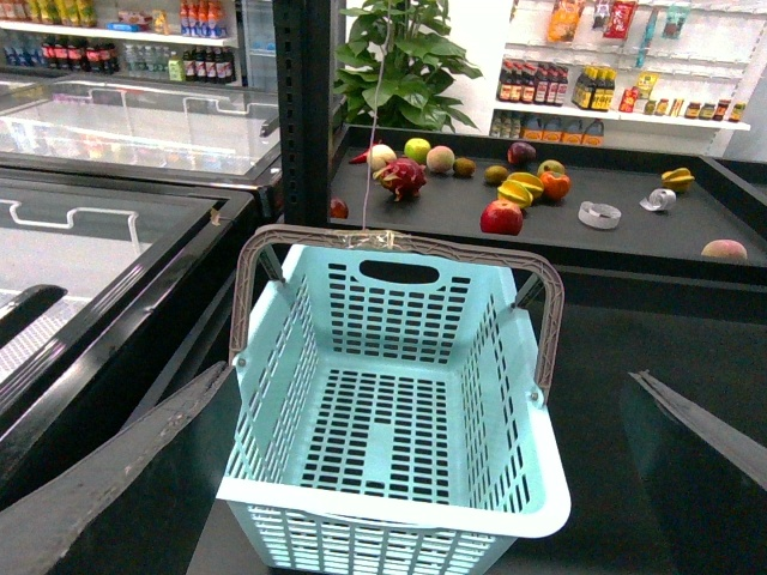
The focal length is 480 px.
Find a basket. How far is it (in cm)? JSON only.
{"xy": [396, 449], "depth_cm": 61.7}
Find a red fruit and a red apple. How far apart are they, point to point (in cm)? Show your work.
Red fruit: at (403, 179), depth ≈ 124.2 cm
Red apple: at (501, 216), depth ≈ 110.2 cm
Difference in the image plane ≈ 25.0 cm
Depth difference = 124.2 - 110.2 = 14.0 cm
Straight-line distance = √(difference in the image plane² + depth difference²) = √(25.0² + 14.0²) = 28.7 cm
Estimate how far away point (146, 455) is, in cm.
7.0
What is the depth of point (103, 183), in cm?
88.5
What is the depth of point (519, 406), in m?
0.451
